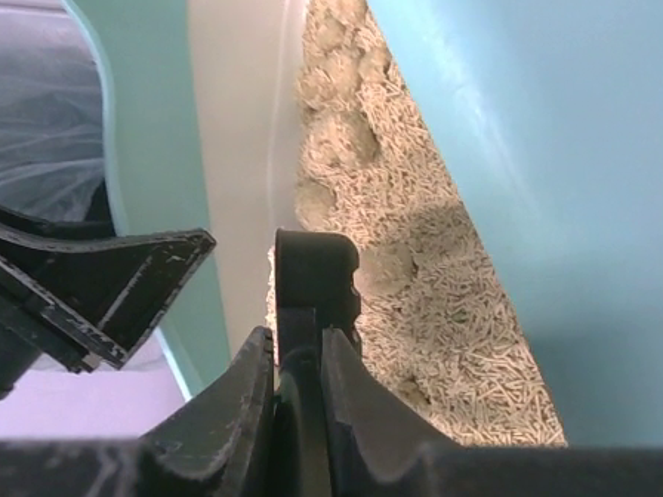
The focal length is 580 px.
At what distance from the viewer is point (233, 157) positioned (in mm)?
401

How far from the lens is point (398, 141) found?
0.318 metres

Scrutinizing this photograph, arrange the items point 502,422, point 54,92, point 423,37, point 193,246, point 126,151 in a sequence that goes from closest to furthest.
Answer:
point 423,37 < point 502,422 < point 193,246 < point 126,151 < point 54,92

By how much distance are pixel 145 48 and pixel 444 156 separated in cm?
32.0

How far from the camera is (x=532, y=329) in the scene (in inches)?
4.10

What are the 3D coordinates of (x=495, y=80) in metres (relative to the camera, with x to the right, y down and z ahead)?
(0.027, -0.028, 0.097)

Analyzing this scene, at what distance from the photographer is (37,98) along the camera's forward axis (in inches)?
14.51

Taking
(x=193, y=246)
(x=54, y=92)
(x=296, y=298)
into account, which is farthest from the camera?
(x=54, y=92)

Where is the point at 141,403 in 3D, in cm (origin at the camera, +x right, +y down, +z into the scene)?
(-28.4, 23.1, 83.8)

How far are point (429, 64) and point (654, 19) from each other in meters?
0.042

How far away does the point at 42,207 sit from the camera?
0.360 metres

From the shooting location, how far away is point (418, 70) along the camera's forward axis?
0.335 feet

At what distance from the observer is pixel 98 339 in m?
0.279

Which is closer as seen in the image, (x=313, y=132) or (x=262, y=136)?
(x=313, y=132)

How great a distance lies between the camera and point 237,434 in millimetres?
79

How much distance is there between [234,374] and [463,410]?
0.625 ft

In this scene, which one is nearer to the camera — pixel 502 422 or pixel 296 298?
pixel 296 298

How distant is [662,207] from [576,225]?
0.055ft

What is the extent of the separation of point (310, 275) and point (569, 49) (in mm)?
102

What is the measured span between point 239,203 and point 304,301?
23.1 cm

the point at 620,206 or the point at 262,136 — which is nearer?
the point at 620,206

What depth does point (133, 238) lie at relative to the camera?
0.964 ft

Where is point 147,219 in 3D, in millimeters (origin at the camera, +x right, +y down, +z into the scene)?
(-111, -17, 343)
